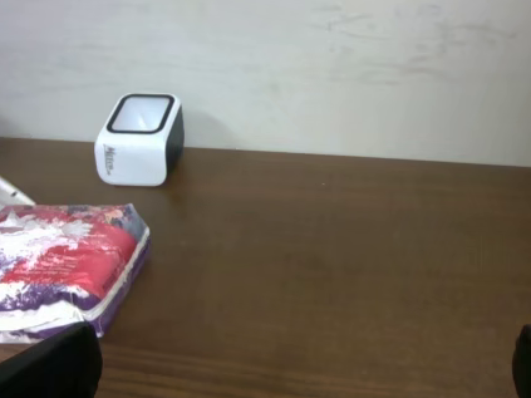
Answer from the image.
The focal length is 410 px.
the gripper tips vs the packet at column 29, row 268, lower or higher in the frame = lower
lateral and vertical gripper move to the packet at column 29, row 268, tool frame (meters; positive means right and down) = -0.194, 0.094
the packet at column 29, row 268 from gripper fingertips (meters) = 0.272
